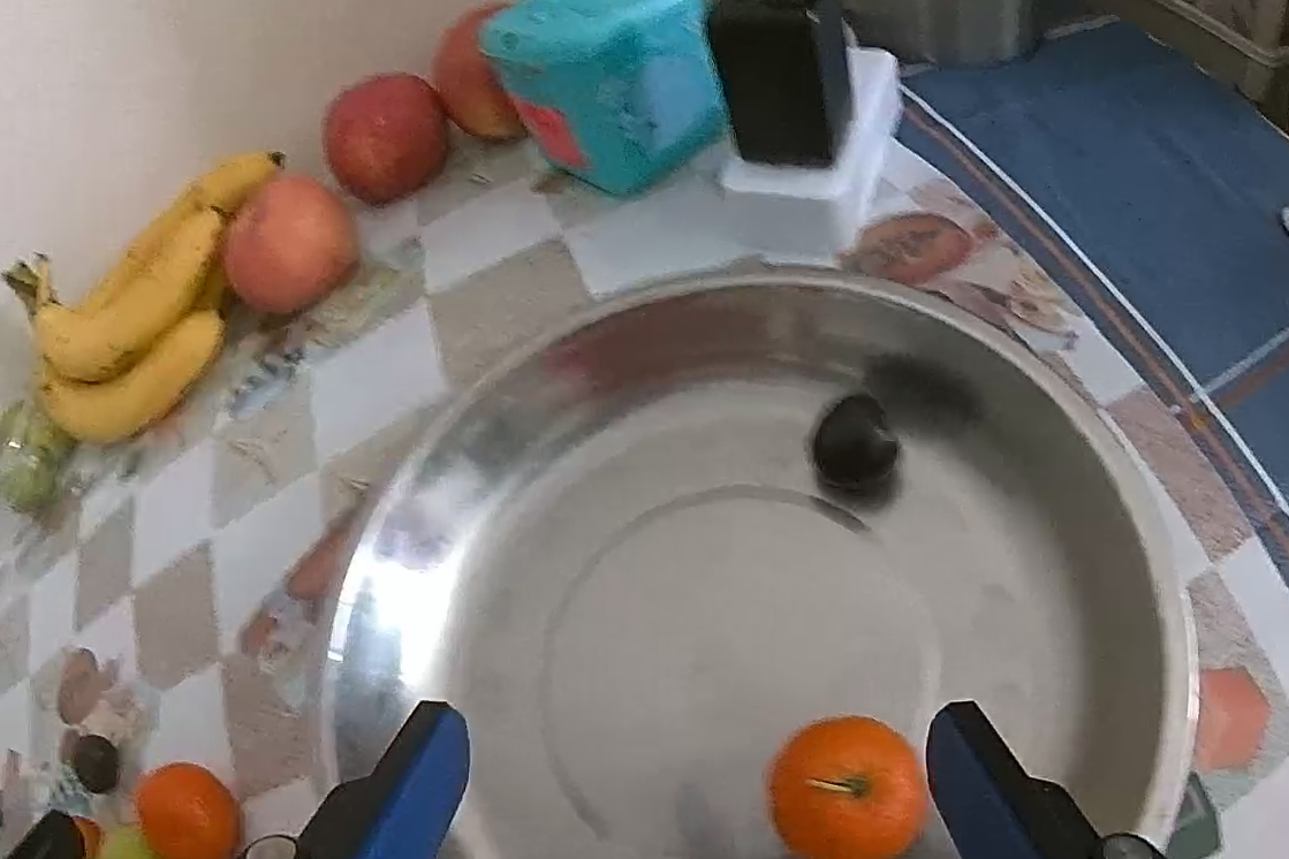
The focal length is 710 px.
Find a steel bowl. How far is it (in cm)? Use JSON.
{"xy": [1100, 471], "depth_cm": 15.5}
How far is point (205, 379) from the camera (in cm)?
31.8
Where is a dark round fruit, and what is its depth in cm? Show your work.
Location: (855, 445)
Edge pixels: (814, 468), (891, 429)
Apparent span = √((891 − 814)² + (468 − 429)²) = 86 px
Actual span ≈ 2.5 cm
Depth = focal length × actual span ÷ apparent span = 710 × 2.5 ÷ 86 = 20.6 cm
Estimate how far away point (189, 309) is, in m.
0.30
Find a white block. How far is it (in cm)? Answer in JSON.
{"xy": [796, 205], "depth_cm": 23.0}
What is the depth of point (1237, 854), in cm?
13.0
